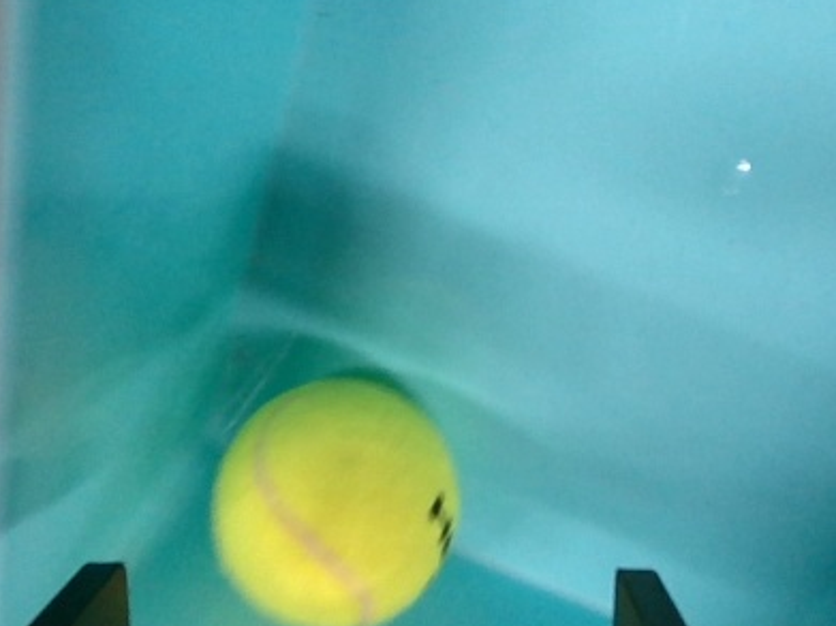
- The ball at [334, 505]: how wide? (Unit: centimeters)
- 6.7 centimetres
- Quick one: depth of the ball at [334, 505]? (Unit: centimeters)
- 20.4 centimetres
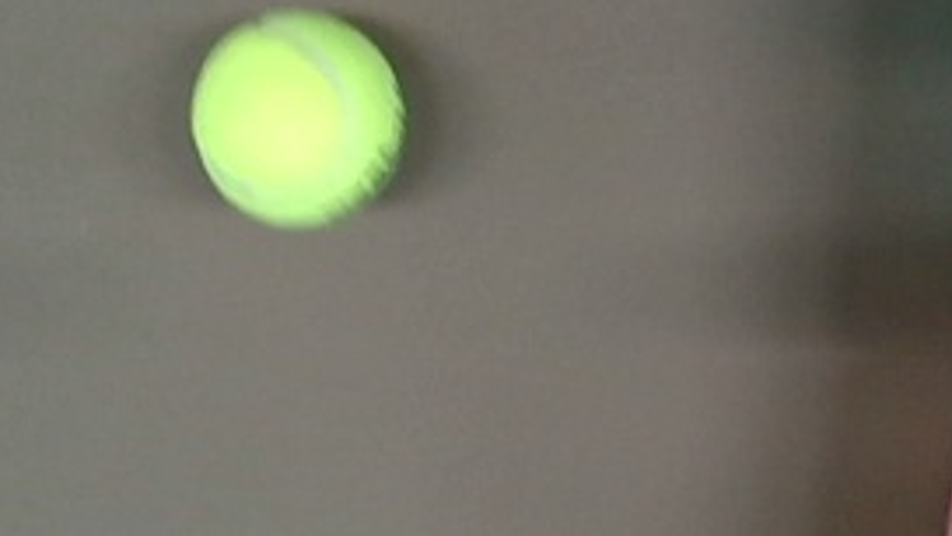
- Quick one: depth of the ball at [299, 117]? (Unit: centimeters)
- 41.4 centimetres
